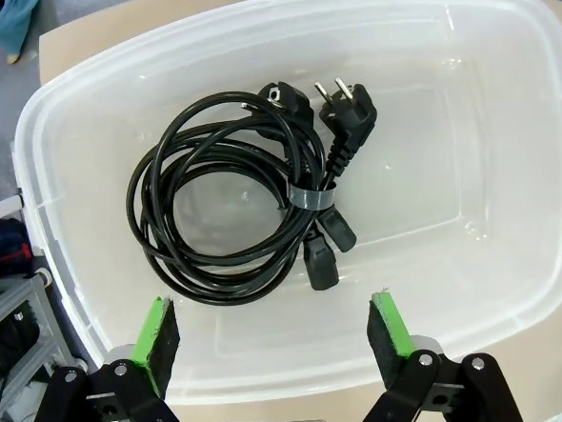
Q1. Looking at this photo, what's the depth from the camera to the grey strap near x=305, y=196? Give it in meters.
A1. 0.207 metres

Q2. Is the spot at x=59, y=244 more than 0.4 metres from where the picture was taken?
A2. No

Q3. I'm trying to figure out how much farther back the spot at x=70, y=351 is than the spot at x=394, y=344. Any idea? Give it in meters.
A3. 1.211 metres

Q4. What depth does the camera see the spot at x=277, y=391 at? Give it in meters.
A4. 0.192 metres

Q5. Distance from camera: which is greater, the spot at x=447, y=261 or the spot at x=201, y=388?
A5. The spot at x=447, y=261

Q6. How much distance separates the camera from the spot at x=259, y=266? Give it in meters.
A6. 0.271 metres

